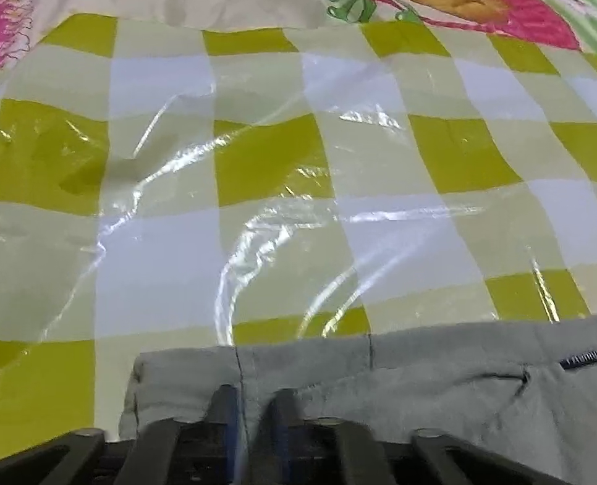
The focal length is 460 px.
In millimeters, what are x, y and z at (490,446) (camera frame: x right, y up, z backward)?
(69, -69, -141)

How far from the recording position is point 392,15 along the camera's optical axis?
0.337 meters

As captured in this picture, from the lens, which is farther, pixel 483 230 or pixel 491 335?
pixel 483 230

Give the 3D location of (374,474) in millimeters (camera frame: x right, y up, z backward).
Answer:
(15, -42, -78)

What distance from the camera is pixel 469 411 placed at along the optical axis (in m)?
0.147

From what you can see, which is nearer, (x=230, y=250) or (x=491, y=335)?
(x=491, y=335)

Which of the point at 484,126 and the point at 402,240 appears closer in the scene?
the point at 402,240

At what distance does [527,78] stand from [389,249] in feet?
0.701

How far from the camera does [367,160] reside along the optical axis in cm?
23.3

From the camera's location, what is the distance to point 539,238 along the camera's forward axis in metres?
0.212

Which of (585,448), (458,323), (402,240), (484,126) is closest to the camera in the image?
(585,448)

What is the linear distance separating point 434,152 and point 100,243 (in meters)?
0.175

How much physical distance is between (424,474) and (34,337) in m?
0.153

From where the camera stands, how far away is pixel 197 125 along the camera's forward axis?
0.229m

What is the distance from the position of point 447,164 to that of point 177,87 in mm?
150

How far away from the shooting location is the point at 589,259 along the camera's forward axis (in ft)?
0.680

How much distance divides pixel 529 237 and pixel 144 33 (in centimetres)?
24.9

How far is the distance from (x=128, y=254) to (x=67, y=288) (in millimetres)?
30

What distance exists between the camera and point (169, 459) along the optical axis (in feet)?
0.253

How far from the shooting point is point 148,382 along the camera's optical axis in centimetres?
14.7

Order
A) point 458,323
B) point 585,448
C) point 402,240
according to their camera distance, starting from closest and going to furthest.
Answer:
point 585,448, point 458,323, point 402,240

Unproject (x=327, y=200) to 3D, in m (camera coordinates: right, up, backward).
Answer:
(0.013, 0.020, -0.216)

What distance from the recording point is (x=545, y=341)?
0.165 metres
